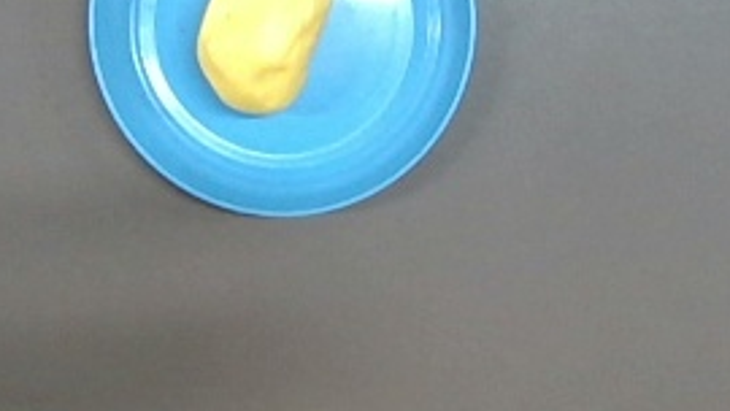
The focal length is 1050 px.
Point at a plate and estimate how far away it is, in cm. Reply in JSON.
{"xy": [141, 87], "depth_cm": 54.4}
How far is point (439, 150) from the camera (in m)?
0.56
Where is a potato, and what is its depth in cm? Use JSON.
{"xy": [266, 25], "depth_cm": 50.0}
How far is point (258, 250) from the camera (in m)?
0.57
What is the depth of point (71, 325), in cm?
57.0
